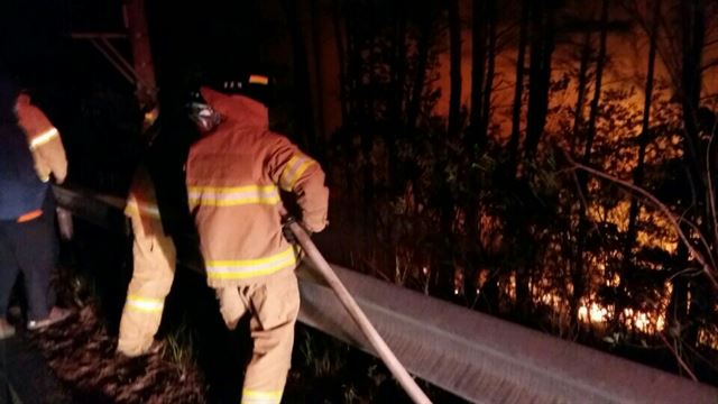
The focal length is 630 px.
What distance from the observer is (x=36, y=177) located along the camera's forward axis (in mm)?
3766

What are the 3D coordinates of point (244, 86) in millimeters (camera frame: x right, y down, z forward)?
(-507, -507, 2787)

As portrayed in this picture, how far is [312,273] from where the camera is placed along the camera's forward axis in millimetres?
3041

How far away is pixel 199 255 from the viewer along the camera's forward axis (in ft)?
11.7

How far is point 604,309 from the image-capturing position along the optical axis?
14.8ft

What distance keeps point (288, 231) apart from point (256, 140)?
432mm

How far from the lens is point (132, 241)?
3725mm

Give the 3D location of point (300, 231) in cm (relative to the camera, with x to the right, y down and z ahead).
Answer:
(-26, 13, 280)

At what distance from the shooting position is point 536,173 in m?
4.78

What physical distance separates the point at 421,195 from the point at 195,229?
2727 mm

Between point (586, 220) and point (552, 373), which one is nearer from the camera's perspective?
point (552, 373)

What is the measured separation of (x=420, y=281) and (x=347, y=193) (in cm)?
217

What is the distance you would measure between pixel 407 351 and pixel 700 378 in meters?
1.60

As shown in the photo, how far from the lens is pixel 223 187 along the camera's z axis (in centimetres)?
277

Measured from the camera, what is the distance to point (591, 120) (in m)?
5.19

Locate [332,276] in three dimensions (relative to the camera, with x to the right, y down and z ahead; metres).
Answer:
(-0.11, 0.32, 2.72)

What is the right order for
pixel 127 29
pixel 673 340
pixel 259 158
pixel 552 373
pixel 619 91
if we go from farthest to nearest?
1. pixel 127 29
2. pixel 619 91
3. pixel 673 340
4. pixel 259 158
5. pixel 552 373

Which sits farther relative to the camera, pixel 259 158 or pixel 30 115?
pixel 30 115

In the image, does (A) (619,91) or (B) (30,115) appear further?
(A) (619,91)

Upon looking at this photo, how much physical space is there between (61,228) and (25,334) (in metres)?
1.55

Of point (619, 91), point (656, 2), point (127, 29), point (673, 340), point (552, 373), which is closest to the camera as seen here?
point (552, 373)

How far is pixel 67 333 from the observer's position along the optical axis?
12.8 feet

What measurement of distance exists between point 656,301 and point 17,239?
4253 mm
